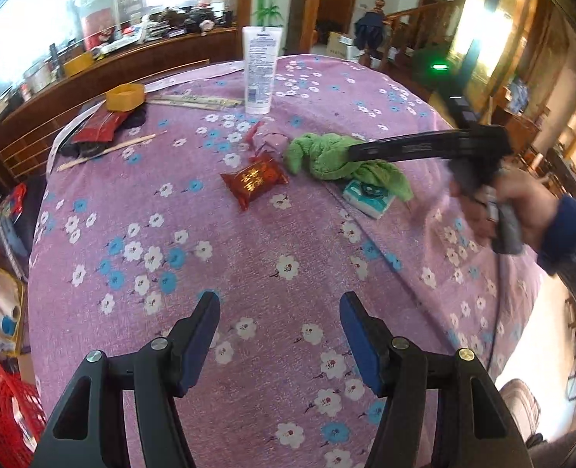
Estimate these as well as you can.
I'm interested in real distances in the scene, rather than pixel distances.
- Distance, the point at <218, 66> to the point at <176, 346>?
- 633 millimetres
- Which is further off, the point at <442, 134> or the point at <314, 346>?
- the point at <314, 346>
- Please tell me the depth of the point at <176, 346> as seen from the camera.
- 72 millimetres
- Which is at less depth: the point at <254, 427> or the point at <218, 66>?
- the point at <254, 427>
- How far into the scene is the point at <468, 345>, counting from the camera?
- 194 millimetres
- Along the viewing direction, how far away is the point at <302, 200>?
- 278 millimetres
